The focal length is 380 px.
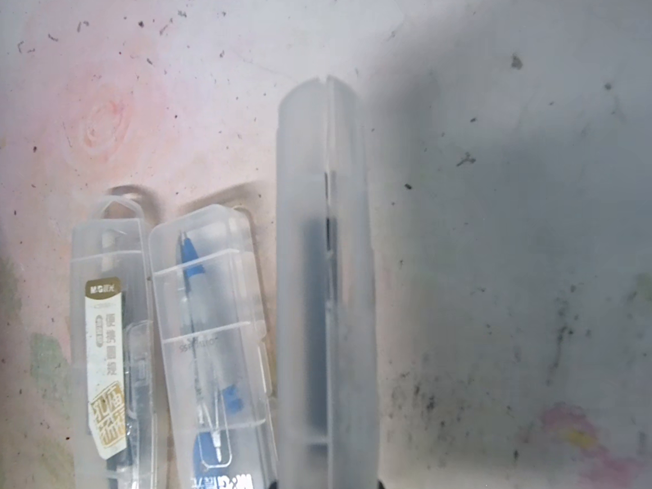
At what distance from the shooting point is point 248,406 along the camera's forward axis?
142 mm

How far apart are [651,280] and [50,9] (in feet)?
1.02

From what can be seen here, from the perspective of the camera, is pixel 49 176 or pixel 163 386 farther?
pixel 49 176

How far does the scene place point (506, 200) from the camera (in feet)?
0.41

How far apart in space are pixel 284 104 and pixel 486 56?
75mm

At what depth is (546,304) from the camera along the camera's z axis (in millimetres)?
119

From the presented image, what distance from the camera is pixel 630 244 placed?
0.11 metres

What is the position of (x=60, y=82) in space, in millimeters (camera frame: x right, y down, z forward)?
(-151, -85, 218)

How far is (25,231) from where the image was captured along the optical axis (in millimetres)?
218

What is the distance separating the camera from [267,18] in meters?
0.17

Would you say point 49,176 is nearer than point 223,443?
No

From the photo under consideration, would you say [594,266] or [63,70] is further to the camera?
[63,70]

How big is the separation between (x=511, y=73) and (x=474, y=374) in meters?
0.09

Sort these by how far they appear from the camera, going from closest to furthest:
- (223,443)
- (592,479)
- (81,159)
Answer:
1. (592,479)
2. (223,443)
3. (81,159)

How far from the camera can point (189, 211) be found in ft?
0.57

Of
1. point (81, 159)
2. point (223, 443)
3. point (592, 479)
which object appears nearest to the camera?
point (592, 479)

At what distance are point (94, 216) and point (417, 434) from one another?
18.1 centimetres

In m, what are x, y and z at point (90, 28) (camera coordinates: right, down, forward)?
(-0.129, -0.108, 0.212)

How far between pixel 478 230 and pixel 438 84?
50mm

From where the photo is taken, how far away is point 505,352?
0.12m

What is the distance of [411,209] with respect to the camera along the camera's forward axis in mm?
137

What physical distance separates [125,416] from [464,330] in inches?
5.60

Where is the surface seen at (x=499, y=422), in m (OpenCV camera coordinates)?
(0.056, 0.054, 0.120)
